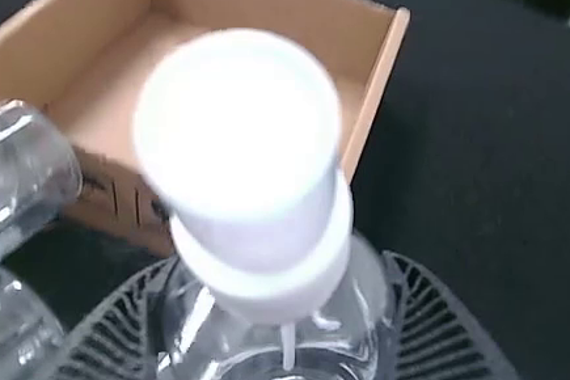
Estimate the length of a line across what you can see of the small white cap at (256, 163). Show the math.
Actual span ≈ 2.3 cm
Edges: (158, 192), (338, 140)
Apparent span = √((338 − 158)² + (192 − 140)²) = 187 px
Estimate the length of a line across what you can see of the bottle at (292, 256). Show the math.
Actual span ≈ 3.8 cm
Edges: (170, 275), (367, 245)
Apparent span = √((367 − 170)² + (275 − 245)²) = 199 px
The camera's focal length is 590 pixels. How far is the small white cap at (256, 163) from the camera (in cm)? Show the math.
Depth = focal length × actual span / apparent span = 590 × 2.3 / 187 = 7.3 cm
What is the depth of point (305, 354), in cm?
10.8
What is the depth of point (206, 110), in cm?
7.4
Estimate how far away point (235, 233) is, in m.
0.076
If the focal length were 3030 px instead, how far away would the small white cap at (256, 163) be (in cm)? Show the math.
Depth = focal length × actual span / apparent span = 3030 × 2.3 / 187 = 37.3 cm
